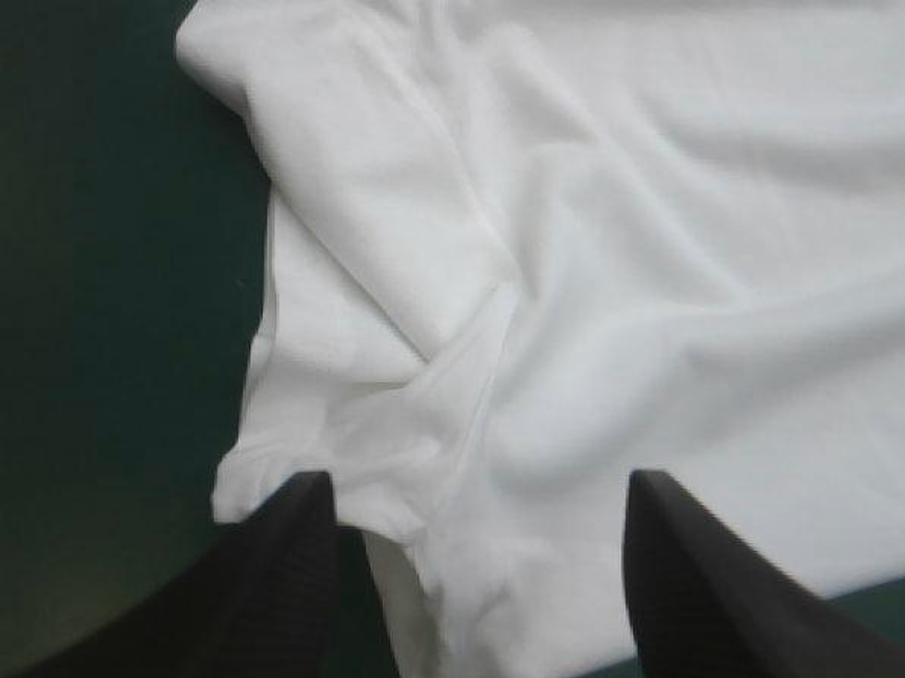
<question>How far ahead of the fingertips is the T-shirt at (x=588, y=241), measured along the gripper's pointing direction, in mm? A rough figure will do.</question>
<answer>137</answer>
<question>How far do I need to slide sideways to line up with the T-shirt, in mm? A rough figure will do. Use signs: + is right.</question>
<answer>+35</answer>
<question>in gripper frame, up/down to the T-shirt, in mm? A rough figure will do. Positive means down.</question>
<answer>-11</answer>
